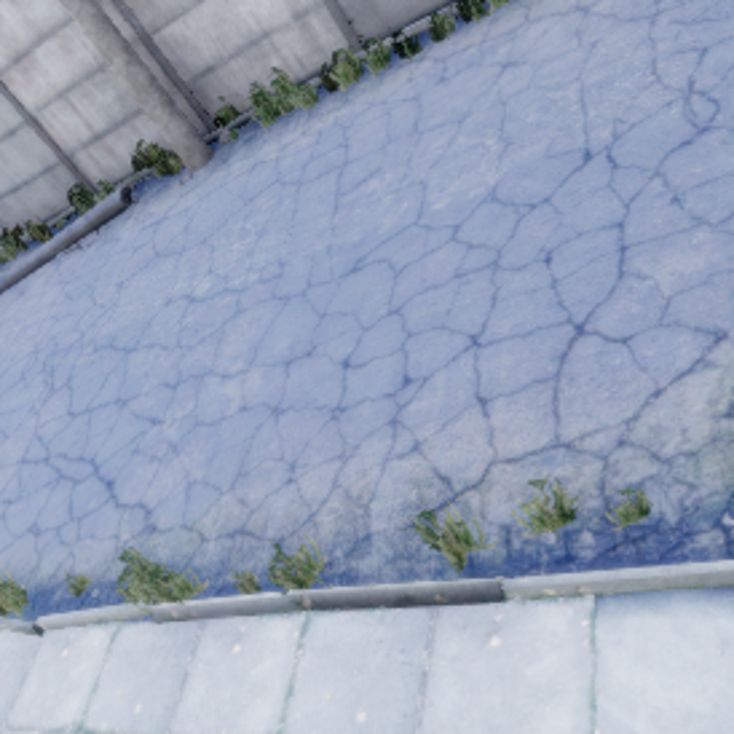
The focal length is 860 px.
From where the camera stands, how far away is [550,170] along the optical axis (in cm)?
857

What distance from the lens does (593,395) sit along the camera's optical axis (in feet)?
21.0

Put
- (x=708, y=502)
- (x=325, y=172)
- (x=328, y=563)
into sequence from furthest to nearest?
(x=325, y=172), (x=328, y=563), (x=708, y=502)

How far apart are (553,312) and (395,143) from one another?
4257mm

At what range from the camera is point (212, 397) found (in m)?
8.88

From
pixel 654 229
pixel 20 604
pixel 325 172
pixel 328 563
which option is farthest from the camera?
pixel 325 172

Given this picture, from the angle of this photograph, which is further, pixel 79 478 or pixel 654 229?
pixel 79 478

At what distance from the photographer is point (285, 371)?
8529 millimetres

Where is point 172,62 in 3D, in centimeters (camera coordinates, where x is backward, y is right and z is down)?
(-1372, -321, -492)

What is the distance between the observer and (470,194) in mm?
9005

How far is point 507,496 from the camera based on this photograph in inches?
241

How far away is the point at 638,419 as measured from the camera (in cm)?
608

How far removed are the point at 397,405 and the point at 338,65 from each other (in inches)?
272

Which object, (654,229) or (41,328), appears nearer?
(654,229)

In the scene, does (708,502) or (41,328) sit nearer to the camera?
(708,502)

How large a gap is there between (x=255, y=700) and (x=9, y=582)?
11.4 feet

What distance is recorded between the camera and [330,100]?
12.7m

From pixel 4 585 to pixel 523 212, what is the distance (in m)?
6.08

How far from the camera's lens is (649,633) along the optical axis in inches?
196

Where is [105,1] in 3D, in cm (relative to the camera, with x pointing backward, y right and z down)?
(-1310, -414, -574)

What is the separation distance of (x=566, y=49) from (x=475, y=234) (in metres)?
2.83

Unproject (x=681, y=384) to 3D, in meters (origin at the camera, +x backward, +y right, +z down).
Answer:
(-6.11, 1.93, 0.13)

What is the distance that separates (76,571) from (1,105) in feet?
33.9
